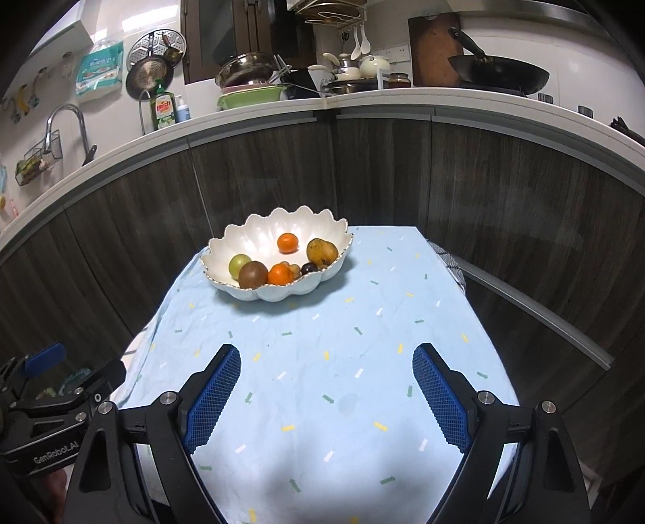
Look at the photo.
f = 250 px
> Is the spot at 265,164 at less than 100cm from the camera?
yes
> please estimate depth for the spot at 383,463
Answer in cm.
Its depth is about 18.8cm.
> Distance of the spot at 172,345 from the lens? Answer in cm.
The depth is 33.3cm.
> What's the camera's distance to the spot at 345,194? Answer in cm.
79.9cm or so.
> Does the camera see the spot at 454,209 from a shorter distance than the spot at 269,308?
no
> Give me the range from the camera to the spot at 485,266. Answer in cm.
Its depth is about 47.4cm.
